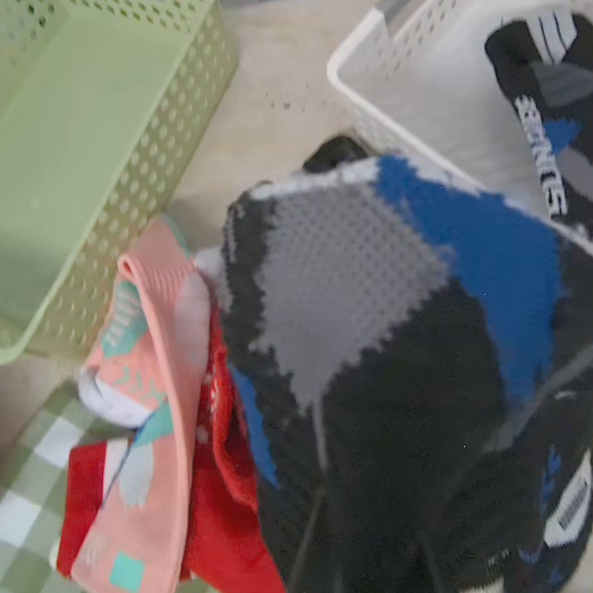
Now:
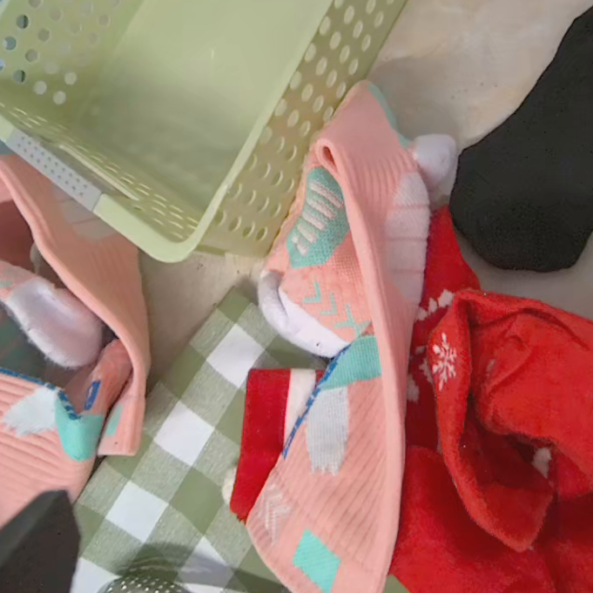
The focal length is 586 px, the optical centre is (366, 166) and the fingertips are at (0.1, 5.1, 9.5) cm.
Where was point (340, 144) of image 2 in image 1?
[135, 258]
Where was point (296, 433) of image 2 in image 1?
[112, 488]
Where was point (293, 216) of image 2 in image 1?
[106, 322]
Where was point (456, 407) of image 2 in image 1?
[219, 421]
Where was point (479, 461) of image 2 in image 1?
[240, 458]
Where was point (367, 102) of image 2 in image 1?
[161, 228]
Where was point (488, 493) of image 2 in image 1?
[246, 479]
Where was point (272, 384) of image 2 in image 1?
[91, 457]
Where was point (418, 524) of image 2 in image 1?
[202, 521]
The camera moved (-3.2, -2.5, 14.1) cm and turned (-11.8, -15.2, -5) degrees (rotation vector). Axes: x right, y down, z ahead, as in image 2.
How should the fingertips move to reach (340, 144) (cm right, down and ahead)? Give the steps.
In image 1: (135, 258)
Lens distortion: small
Corrected for the turn = (135, 258) rotated by (11.8, 15.2, 5) degrees = (301, 122)
Parallax in x = 301 - 340 = -39 px
Pixels from centre = 301 - 366 = -65 px
Depth = (focal length · move right - pixels from centre · move ahead) / parallax = (586 · (-3.2) - (-65) · 14.1) / (-39) = (-1875.2 - (-916.5)) / (-39) = -958.7 / (-39) = 24.6 cm
Right of the camera = (x - centre x) · depth / focal length = (340 - 366) · 24.6 / 586 = -1.1 cm
Down from the camera = (y - centre y) · depth / focal length = (144 - 166) · 24.6 / 586 = -0.9 cm
From the fingertips = (right, down, depth) - fingertips = (-1.1, -0.9, 24.6) - (0.1, 5.1, 9.5) = (-1.2, -6.0, 15.1) cm
Is that point where the fingertips would close? no
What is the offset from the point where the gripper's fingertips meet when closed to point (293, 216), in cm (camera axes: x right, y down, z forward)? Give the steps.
In image 1: (106, 322)
Lens distortion: small, but non-square pixels can throw off triangulation
Depth ≈ 33.1 cm
Right of the camera ≈ -4.1 cm
Down from the camera ≈ 2.6 cm
From the fingertips = (right, down, depth) - fingertips = (-4.1, 2.6, 33.1) - (0.1, 5.1, 9.5) = (-4.2, -2.5, 23.6) cm
Is that point where the fingertips would close? no
